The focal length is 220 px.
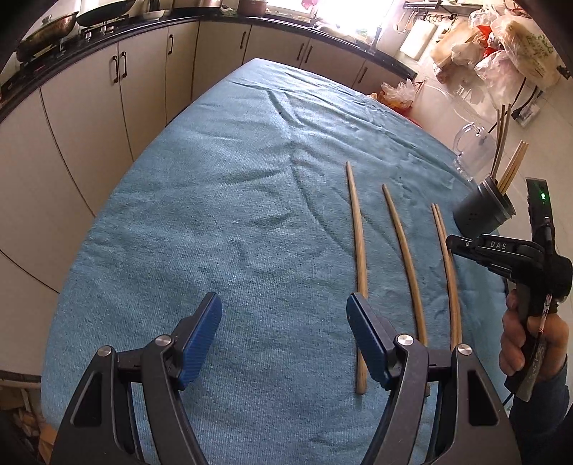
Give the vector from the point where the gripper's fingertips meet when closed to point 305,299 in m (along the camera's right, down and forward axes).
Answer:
(0.015, 0.008, 0.020)

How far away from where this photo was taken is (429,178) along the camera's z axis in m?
0.32

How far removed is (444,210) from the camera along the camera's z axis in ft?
0.94

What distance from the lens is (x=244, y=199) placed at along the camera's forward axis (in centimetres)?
17.8

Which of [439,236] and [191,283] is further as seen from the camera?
[439,236]

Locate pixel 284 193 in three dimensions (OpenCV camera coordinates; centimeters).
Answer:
(-0.1, -4.1, 19.5)

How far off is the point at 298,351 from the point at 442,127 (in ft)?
3.71

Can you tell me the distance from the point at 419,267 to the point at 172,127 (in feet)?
1.01

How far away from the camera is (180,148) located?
0.19 m

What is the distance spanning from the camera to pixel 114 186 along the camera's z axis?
841 millimetres

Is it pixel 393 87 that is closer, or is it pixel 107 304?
pixel 107 304

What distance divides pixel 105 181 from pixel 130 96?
417mm

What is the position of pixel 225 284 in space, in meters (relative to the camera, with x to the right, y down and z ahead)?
(-0.039, 0.030, 0.138)

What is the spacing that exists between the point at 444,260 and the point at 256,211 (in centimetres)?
23.3

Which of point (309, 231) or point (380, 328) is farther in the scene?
point (309, 231)

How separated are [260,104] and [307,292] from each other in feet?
0.86

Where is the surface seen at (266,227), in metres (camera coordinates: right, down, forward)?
(-0.014, -0.009, 0.171)

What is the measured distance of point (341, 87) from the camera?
0.43 m

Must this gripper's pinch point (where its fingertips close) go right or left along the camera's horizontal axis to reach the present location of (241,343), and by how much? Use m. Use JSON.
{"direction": "left", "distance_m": 0.026}

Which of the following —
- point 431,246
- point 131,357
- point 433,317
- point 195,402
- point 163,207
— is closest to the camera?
point 131,357

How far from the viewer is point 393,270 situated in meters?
0.19

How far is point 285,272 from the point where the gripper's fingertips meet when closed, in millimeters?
28

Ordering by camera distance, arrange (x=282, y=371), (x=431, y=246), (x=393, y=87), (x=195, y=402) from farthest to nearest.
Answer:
(x=393, y=87) → (x=431, y=246) → (x=282, y=371) → (x=195, y=402)

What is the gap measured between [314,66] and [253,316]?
1.48 m

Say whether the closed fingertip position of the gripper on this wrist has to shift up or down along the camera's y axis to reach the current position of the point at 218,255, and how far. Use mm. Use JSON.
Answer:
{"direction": "up", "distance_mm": 23}

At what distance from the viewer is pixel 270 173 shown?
203 mm

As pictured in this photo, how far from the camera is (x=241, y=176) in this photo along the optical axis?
19.1cm
